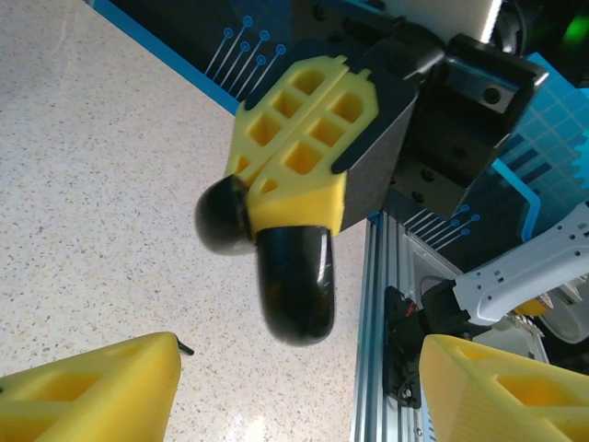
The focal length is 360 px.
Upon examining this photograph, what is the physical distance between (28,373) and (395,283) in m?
0.667

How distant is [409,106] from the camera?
0.370 ft

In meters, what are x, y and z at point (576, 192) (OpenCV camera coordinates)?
(0.561, -0.055, 0.704)

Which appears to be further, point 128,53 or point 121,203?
point 128,53

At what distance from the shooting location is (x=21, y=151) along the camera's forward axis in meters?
0.387

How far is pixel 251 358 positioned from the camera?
0.414 metres

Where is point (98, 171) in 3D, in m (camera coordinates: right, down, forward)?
(-0.237, -0.059, 0.430)

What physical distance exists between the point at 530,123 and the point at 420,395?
0.508 m

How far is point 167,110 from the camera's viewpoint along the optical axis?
56.8 cm

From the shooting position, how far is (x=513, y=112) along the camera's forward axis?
12.4 centimetres

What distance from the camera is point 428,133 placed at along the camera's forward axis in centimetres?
14.5

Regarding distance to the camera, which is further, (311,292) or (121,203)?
(121,203)

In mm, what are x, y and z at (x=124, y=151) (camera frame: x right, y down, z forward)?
(-224, -91, 471)

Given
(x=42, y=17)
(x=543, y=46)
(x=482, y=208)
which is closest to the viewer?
(x=543, y=46)

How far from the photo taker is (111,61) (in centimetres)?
55.2

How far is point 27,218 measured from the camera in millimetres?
352

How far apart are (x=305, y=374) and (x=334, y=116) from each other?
0.398 metres

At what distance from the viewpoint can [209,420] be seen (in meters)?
0.350

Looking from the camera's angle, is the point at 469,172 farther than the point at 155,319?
No

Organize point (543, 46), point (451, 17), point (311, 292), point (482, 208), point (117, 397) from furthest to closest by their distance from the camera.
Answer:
point (482, 208) → point (543, 46) → point (451, 17) → point (311, 292) → point (117, 397)

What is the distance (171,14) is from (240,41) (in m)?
0.134

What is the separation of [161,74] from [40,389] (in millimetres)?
639

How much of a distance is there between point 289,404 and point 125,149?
38.1 centimetres
